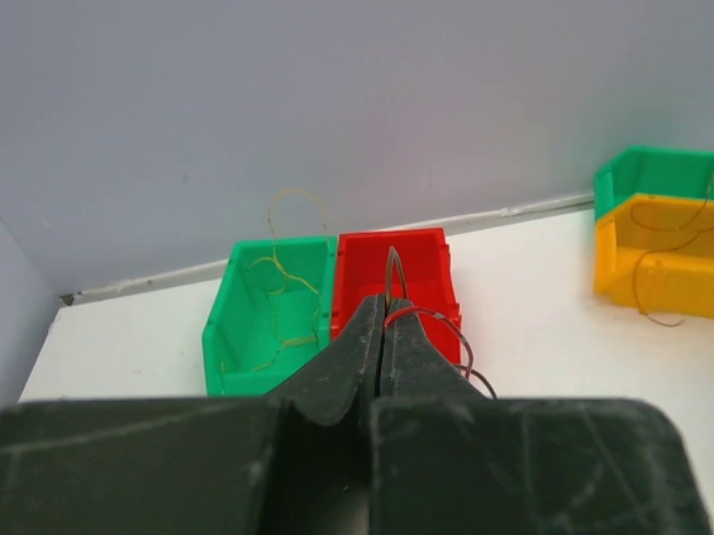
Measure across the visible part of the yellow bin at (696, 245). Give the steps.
True size ≈ 13.2 cm
Opposite edges: (690, 314), (701, 201)
Apparent size = √((701 − 690)² + (314 − 201)²) = 114 px
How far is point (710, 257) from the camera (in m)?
0.602
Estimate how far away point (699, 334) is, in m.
0.523
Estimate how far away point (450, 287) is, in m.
0.494
